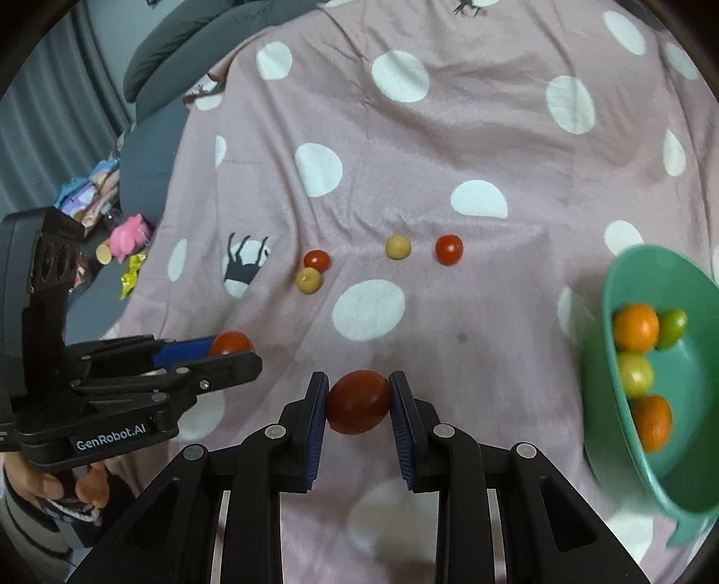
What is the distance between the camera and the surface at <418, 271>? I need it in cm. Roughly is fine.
Approx. 27 cm
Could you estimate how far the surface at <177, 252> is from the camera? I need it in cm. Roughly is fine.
Approx. 38 cm
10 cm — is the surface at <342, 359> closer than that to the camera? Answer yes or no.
No
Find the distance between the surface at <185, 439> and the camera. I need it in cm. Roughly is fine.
Approx. 18 cm
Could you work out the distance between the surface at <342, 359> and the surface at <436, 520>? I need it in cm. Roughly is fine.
Approx. 15 cm
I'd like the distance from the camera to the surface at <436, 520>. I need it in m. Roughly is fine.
Approx. 0.11 m
